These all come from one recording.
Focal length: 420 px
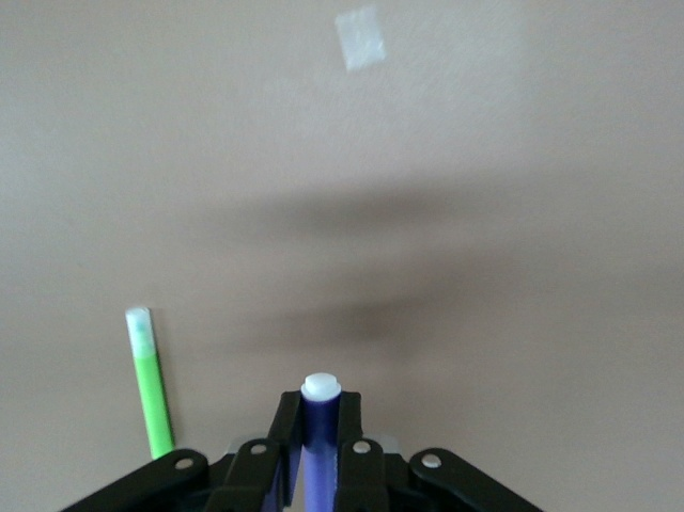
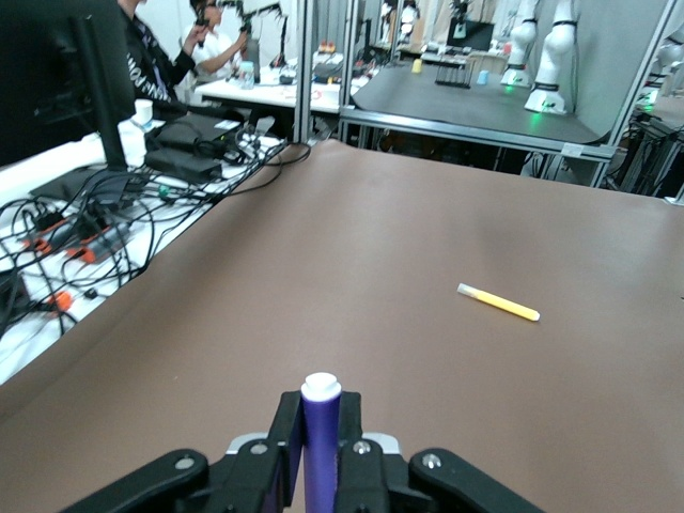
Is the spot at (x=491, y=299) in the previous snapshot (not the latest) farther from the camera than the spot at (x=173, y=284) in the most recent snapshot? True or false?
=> False.
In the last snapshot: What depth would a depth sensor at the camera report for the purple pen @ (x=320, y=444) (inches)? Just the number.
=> 5.8
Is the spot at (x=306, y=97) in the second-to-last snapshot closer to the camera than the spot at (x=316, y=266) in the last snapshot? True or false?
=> True.
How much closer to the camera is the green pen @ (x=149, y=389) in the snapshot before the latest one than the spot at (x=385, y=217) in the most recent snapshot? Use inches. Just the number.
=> 22.1
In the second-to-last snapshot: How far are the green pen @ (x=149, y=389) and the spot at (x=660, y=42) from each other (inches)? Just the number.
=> 15.2
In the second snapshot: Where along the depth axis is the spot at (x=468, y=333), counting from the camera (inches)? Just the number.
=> 22.8
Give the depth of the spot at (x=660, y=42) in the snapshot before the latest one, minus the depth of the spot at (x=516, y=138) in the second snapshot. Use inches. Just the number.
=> -52.1
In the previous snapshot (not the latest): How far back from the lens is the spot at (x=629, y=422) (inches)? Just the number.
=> 11.4
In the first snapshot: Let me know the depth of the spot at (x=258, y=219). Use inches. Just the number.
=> 10.5
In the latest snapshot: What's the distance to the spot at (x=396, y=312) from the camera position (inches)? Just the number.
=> 23.8
